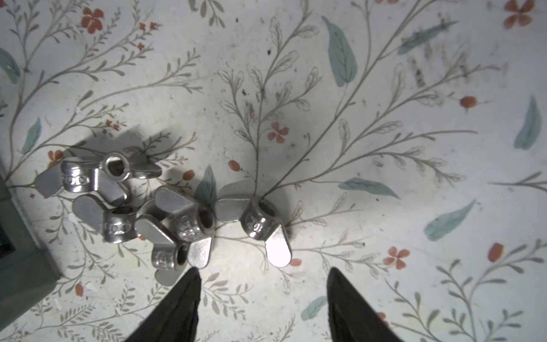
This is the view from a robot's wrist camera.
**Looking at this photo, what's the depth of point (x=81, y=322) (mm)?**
159 mm

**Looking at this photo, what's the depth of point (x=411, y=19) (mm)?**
105 mm

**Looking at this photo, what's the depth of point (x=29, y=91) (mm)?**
124 mm

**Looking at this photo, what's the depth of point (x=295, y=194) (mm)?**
127 mm

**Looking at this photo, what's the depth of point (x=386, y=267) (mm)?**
133 mm

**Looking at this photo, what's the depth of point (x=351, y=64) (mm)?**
110 mm

